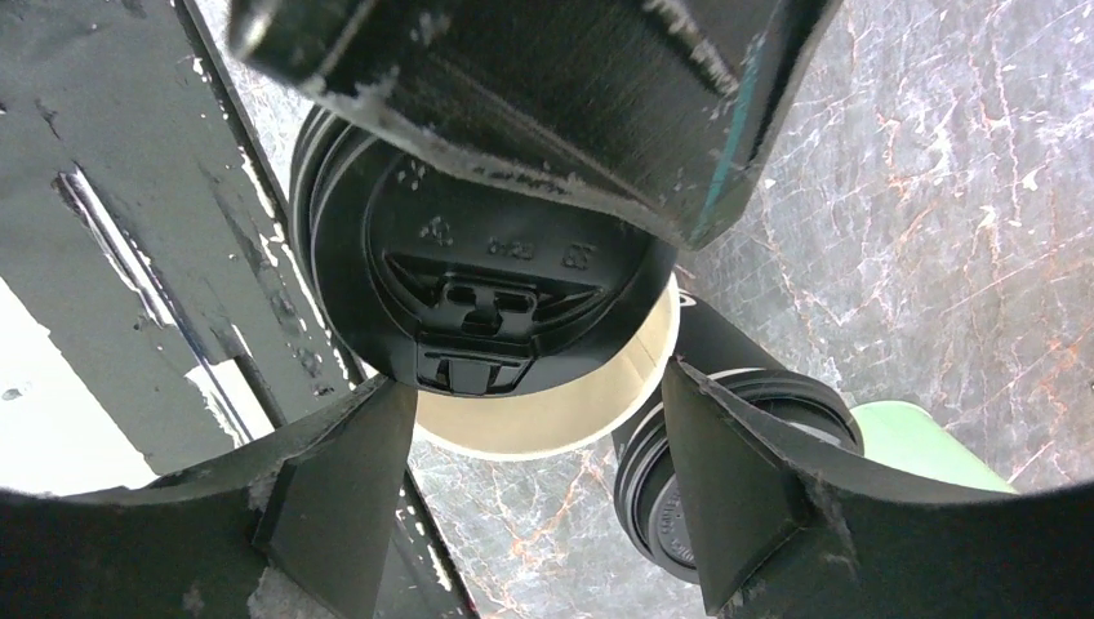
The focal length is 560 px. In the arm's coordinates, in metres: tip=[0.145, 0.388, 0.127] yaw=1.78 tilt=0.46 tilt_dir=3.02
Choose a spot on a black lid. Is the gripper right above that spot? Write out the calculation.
Black lid: pixel (488, 286)
Where the gripper would land: (499, 234)
Error right in the image: about -0.013 m
Error up in the image: about 0.038 m, after correcting for the viewing angle (in raw pixels, the point is below the landing spot)
Image right, in the arm's axes = (cos(yaw), sin(yaw)) = (cos(1.78), sin(1.78)) = (-0.208, 0.978)
Image up, in the arm's axes = (-sin(yaw), cos(yaw)) = (-0.978, -0.208)
Move = error right * image right + error up * image up = -0.013 * (-0.208, 0.978) + 0.038 * (-0.978, -0.208) = (-0.034, -0.021) m
Target = tip + move = (0.145, 0.388) + (-0.034, -0.021) = (0.111, 0.367) m
Distance to move = sqrt((-0.034)^2 + (-0.021)^2) = 0.040 m
Lined up (within 0.02 m)? 0.040 >= 0.02, so no
